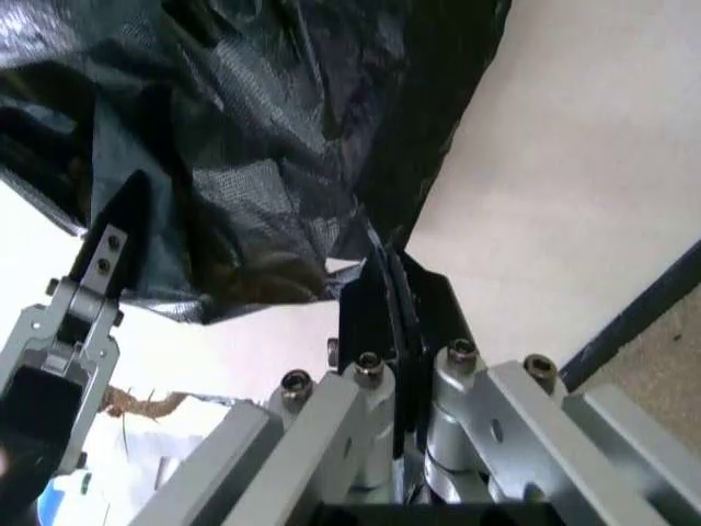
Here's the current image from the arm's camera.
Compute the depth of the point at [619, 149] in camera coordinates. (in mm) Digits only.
336
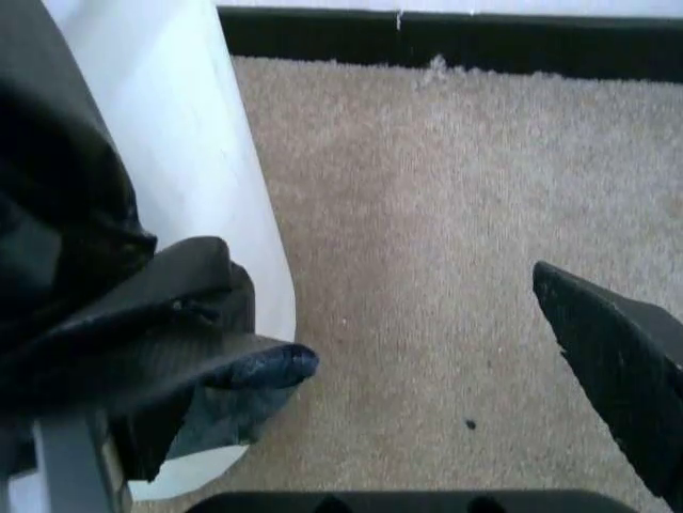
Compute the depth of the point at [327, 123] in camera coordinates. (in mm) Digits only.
408
